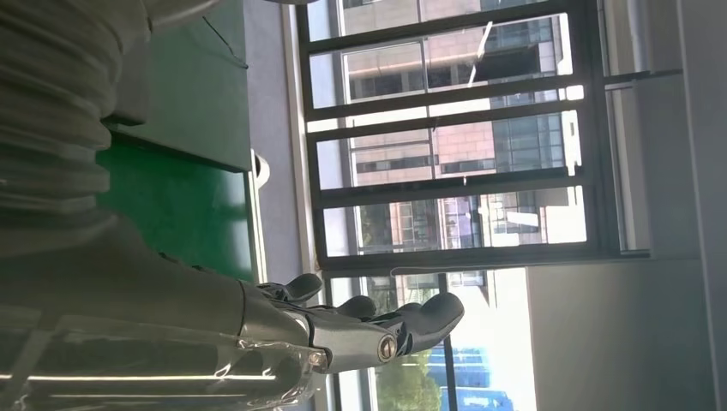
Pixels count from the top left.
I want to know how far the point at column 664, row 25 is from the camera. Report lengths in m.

1.73 m.

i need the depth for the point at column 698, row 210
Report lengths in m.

1.60 m.

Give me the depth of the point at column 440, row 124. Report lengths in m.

2.07 m.

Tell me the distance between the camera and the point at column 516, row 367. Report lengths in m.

1.94 m.

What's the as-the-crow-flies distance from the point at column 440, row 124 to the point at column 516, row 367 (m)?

1.38 m.

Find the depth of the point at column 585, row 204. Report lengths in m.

1.86 m.

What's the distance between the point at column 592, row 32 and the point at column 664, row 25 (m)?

0.29 m.

